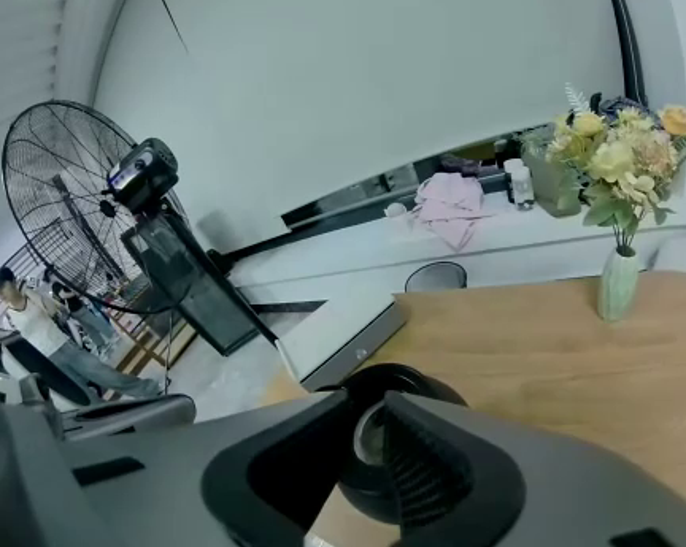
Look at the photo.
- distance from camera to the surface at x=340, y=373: 17 in
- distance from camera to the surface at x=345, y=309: 19 in
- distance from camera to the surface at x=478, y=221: 29 in
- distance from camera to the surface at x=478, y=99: 24 in
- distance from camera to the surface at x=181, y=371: 68 in
